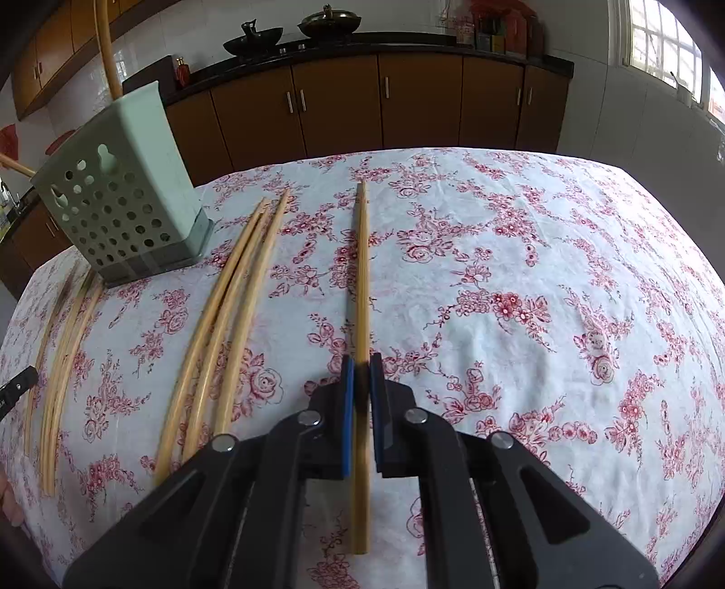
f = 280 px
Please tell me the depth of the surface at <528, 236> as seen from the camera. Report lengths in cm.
about 18.7 cm
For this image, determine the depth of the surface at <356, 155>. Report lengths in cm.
about 28.5 cm
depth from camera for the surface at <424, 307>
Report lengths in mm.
about 151 mm
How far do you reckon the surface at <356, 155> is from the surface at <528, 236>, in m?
about 0.201 m
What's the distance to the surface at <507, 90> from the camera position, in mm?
about 998 mm
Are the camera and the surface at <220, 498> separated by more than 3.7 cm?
yes
